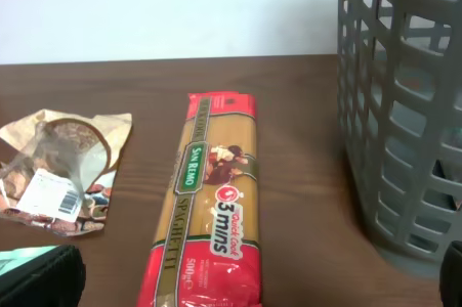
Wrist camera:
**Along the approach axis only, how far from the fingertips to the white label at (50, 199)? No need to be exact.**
The white label at (50, 199) is 18 cm ahead.

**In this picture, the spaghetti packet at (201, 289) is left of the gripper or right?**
Easy: left.

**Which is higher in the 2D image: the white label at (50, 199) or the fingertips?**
The white label at (50, 199) is higher in the 2D image.

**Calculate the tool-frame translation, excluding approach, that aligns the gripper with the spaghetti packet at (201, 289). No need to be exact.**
It's 3 cm left and 11 cm down.

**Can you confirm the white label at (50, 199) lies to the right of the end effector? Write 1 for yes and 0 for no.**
0

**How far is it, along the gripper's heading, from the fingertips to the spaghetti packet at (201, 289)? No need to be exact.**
9 cm or so.

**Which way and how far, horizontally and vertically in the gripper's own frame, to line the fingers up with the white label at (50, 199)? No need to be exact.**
It's 18 cm left and 11 cm down in the gripper's frame.

